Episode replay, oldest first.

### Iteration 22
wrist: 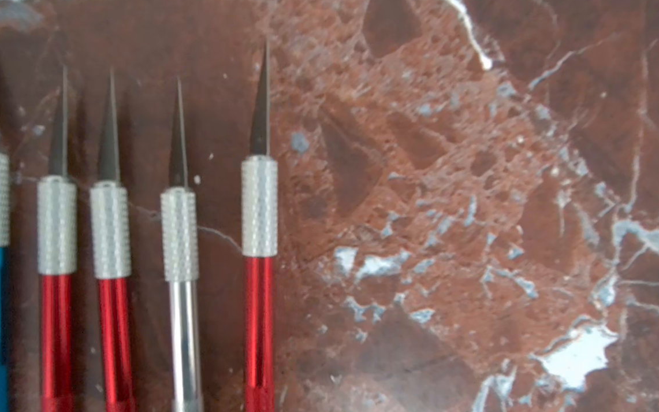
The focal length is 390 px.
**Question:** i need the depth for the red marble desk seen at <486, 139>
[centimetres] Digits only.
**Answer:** 11

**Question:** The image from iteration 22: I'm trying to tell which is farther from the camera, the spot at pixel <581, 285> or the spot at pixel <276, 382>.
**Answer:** spot at pixel <581, 285>


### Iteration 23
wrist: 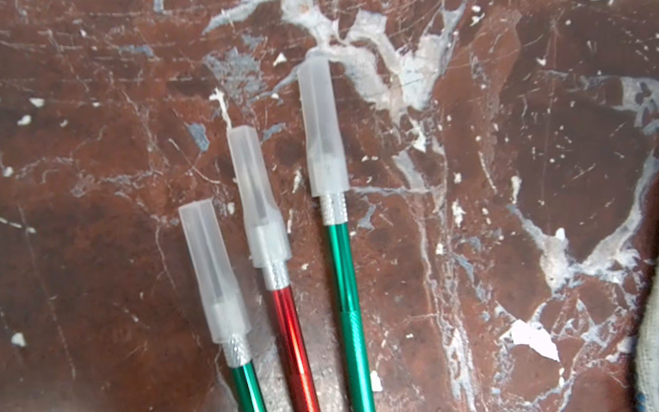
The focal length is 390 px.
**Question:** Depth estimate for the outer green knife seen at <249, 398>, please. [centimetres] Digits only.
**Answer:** 11

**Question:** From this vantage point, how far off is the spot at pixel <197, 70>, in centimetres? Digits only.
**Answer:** 12

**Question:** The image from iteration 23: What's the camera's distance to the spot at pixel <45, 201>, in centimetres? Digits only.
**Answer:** 10

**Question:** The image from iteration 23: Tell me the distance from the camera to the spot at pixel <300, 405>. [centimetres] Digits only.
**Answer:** 12

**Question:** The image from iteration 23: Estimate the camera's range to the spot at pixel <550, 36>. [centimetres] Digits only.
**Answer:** 18

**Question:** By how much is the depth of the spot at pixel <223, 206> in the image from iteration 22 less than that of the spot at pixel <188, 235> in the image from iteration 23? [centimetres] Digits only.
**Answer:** 2

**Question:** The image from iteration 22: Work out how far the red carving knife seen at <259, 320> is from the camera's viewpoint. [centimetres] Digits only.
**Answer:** 9

